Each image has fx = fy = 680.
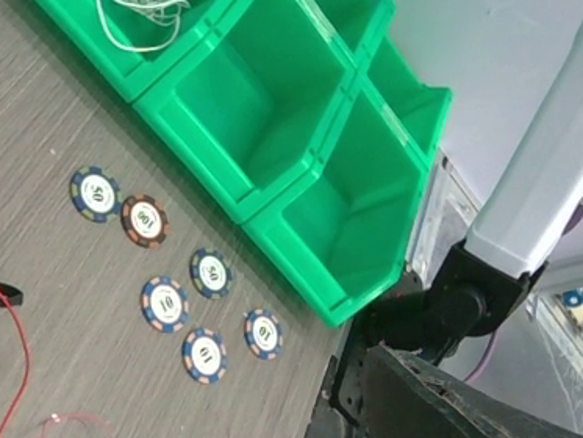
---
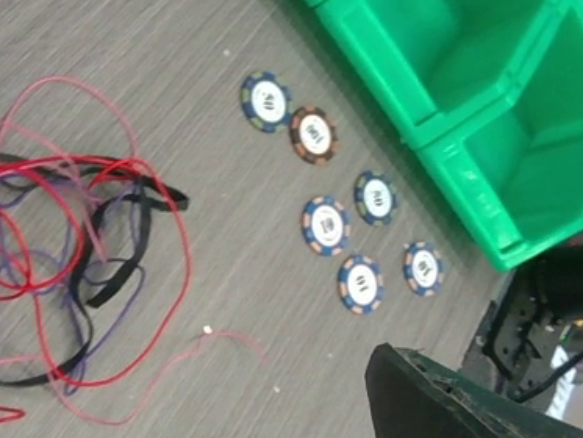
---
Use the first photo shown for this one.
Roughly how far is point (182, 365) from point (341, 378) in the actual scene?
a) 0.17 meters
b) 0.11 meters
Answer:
a
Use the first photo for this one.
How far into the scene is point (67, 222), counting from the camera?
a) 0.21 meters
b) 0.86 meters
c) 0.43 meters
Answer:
c
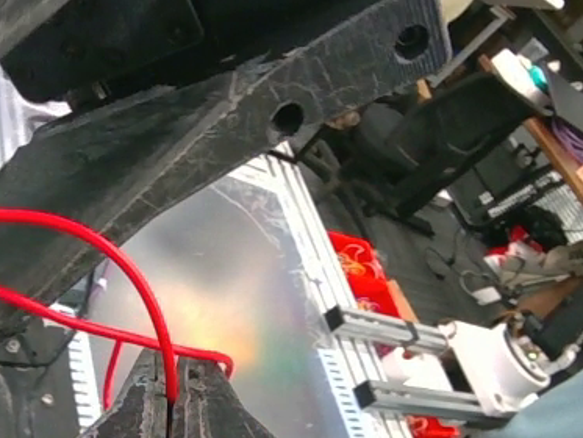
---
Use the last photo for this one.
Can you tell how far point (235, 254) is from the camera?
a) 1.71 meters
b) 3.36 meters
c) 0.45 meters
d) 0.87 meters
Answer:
d
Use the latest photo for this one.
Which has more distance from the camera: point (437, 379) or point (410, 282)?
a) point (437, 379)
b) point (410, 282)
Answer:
b
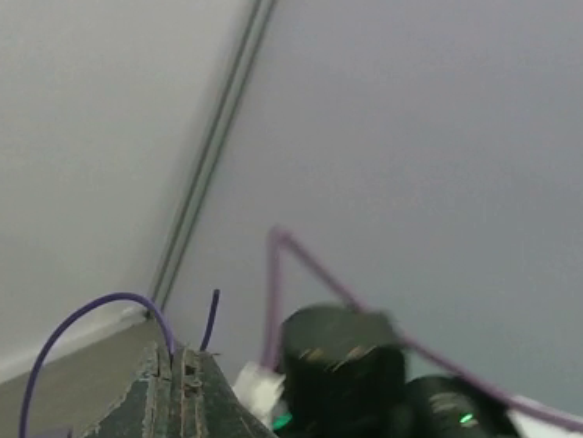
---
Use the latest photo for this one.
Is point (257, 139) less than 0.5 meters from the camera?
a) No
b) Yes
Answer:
a
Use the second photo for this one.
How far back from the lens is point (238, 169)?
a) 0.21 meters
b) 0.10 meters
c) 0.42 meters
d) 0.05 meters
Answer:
c
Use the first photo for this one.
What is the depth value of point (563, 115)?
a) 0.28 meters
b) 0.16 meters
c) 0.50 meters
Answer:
c
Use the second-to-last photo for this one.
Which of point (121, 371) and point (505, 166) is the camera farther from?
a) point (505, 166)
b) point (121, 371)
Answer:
a
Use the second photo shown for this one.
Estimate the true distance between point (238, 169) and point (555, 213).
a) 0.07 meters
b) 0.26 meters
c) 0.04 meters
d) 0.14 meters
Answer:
b
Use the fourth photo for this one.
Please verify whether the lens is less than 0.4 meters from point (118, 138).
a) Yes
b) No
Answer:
b
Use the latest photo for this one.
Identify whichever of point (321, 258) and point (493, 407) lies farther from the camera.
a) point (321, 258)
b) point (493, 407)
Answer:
a
